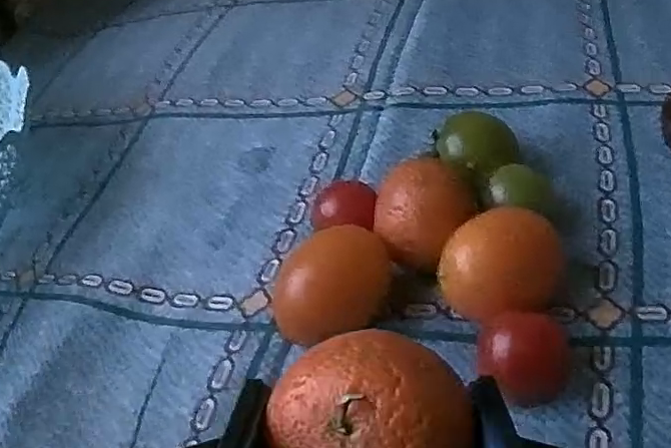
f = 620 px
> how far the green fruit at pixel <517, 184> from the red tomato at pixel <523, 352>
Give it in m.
0.067 meters
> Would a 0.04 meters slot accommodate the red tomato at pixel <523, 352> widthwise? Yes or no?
yes
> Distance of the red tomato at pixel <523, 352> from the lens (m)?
0.167 meters
